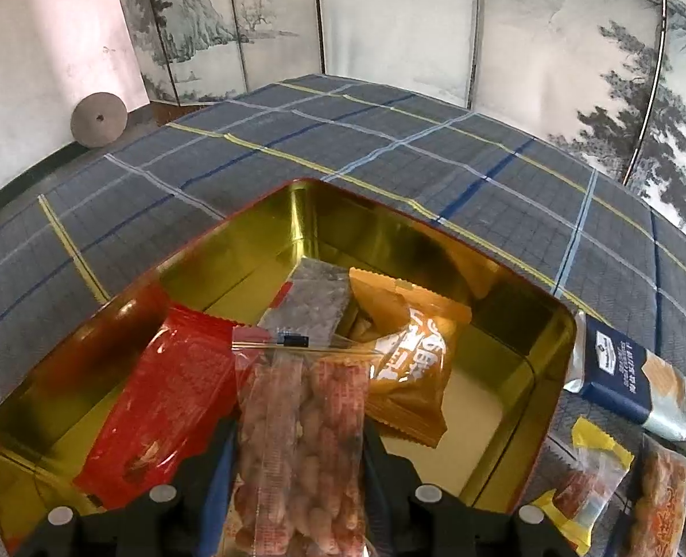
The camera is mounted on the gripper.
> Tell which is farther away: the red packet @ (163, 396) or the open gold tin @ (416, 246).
open gold tin
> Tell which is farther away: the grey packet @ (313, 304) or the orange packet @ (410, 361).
grey packet
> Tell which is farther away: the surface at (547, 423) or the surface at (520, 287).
surface at (520, 287)
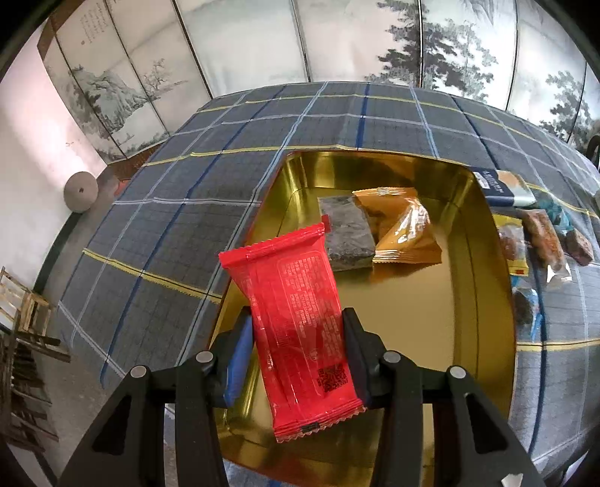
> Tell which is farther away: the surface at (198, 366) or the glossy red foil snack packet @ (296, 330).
glossy red foil snack packet @ (296, 330)
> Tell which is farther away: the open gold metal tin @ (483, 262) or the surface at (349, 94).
surface at (349, 94)
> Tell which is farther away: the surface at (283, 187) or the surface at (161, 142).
surface at (161, 142)
